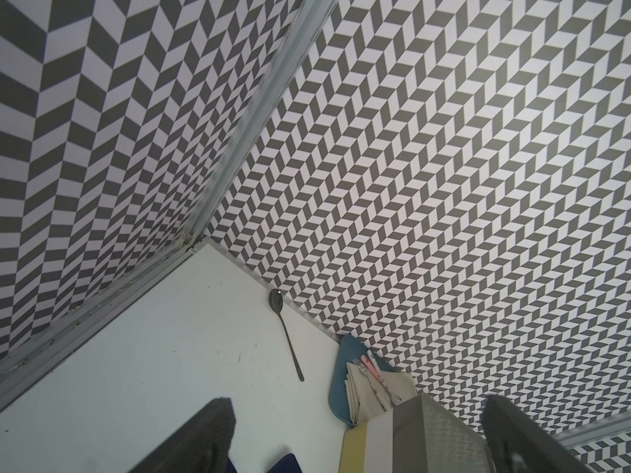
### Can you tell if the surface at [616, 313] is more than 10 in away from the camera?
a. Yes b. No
a

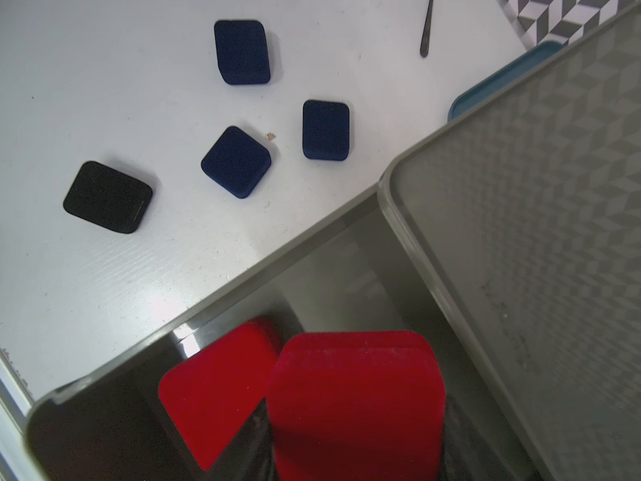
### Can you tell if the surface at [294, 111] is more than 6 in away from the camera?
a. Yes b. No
a

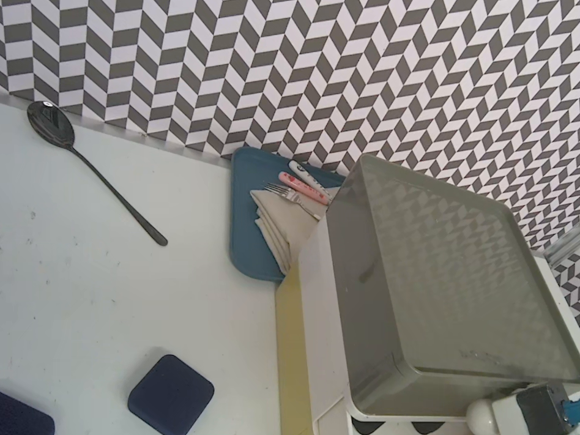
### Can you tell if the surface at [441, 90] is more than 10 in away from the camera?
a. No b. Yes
b

